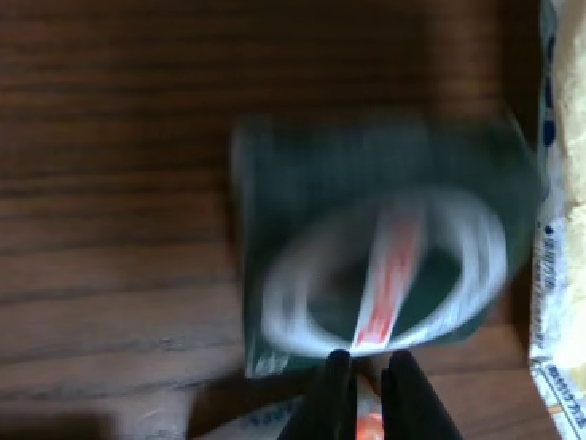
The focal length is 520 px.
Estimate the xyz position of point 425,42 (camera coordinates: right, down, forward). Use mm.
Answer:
(40, -53, 149)

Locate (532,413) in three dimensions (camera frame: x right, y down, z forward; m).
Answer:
(0.080, 0.065, 0.166)

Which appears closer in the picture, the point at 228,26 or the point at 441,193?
the point at 441,193

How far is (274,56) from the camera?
0.471 feet

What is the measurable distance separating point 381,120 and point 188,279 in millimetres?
70

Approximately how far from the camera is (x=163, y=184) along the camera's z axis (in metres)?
0.14

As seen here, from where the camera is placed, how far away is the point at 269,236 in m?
0.11

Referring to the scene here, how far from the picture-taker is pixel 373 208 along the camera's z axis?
106 millimetres

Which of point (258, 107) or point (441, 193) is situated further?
point (258, 107)

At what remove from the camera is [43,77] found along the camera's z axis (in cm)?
13.7

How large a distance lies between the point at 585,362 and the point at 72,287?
0.465 feet

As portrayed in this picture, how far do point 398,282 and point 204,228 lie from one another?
0.06 meters

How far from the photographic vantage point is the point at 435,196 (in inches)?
4.22

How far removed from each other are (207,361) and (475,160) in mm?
91

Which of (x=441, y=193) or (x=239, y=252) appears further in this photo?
(x=239, y=252)

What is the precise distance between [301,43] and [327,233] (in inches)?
2.51

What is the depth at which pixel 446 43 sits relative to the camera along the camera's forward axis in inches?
5.90

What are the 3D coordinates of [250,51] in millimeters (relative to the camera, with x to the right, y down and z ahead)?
(-11, -46, 143)

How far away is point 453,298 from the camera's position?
0.381ft

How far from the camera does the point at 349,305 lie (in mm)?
113

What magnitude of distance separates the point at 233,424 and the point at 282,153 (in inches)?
3.04
